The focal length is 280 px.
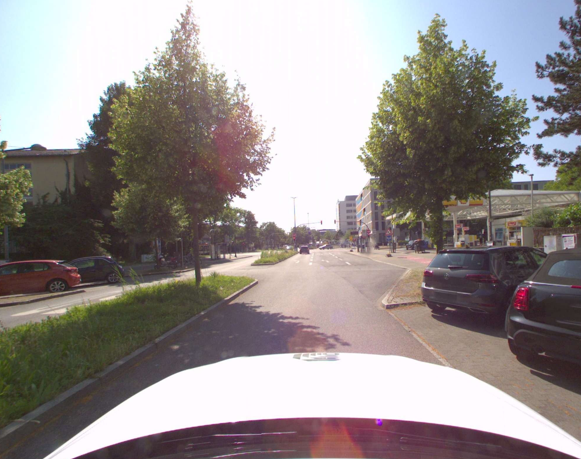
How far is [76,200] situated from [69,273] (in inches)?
1038

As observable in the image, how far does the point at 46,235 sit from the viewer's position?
29.0 m

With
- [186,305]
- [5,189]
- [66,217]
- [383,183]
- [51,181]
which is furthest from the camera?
[51,181]

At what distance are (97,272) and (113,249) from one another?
952 inches

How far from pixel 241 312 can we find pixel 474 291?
15.8 ft

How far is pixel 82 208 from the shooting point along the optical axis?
3471 centimetres

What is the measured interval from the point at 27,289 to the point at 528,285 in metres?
15.7

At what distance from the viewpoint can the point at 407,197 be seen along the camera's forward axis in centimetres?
930

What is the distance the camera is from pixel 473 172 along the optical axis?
26.0 feet

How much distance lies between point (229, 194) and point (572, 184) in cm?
1349

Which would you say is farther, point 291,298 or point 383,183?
point 383,183

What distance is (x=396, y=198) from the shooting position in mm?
9485

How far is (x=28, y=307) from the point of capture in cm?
895

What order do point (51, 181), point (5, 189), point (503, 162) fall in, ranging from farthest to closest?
point (51, 181)
point (5, 189)
point (503, 162)

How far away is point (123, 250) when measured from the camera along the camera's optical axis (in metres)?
35.6

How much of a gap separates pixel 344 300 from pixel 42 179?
130 feet

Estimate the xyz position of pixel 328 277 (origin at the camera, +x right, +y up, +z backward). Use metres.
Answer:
(1.85, -2.27, -13.37)

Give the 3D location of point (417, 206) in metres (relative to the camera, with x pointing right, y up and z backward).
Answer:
(4.09, 0.72, -8.87)

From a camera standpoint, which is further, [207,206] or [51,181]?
[51,181]

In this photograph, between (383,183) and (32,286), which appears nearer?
(383,183)

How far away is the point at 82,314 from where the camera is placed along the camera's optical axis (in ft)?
19.4

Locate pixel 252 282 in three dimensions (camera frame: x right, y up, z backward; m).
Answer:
(-1.40, -2.05, -11.04)

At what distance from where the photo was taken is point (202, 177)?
8464mm
